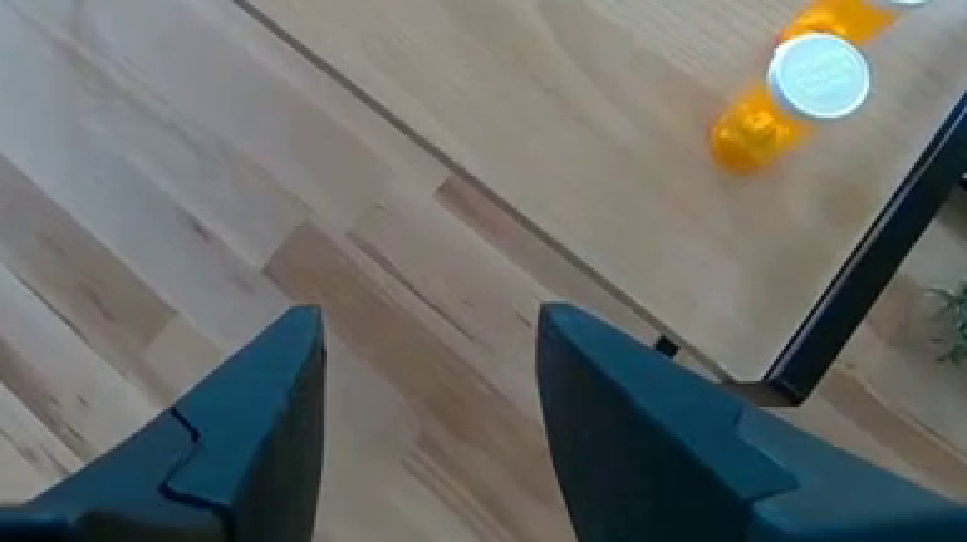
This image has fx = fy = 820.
Input: Splitting the image down the middle, would the right piece hold more or less of the white cap seen at (817, 79) than the left piece? Return JSON.
Output: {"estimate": "more"}
Input: Assuming x increases rightward, does the white cap seen at (817, 79) have a larger x-coordinate than the image's centre pixel? Return JSON.
Output: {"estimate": "yes"}
